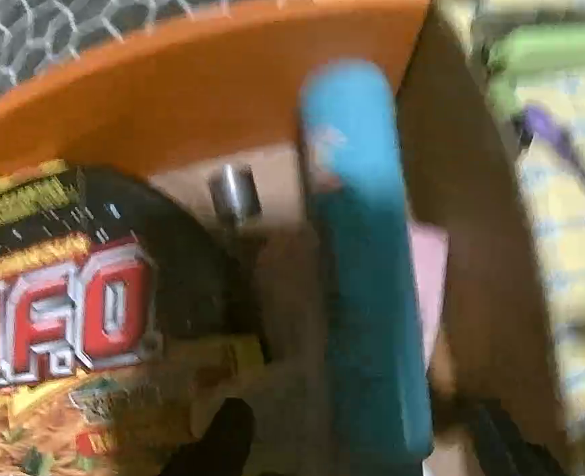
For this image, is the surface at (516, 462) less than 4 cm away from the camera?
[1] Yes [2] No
[2] No
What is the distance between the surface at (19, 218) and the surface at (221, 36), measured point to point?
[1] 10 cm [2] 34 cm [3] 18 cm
[1] 10 cm
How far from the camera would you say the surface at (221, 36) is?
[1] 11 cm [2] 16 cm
[1] 11 cm
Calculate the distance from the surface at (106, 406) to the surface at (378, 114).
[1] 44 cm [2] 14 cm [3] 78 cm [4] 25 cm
[2] 14 cm
